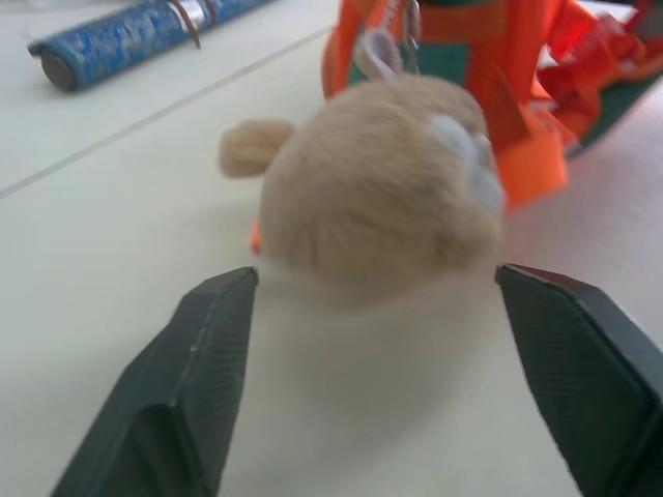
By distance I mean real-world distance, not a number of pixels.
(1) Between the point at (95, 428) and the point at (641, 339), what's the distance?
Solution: 82 millimeters
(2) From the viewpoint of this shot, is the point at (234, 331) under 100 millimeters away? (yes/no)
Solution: yes
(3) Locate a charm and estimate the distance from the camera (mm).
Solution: (378, 180), 102 millimeters
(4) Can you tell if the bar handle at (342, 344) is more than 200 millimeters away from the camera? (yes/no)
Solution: I don't see the bar handle anywhere in the frame.
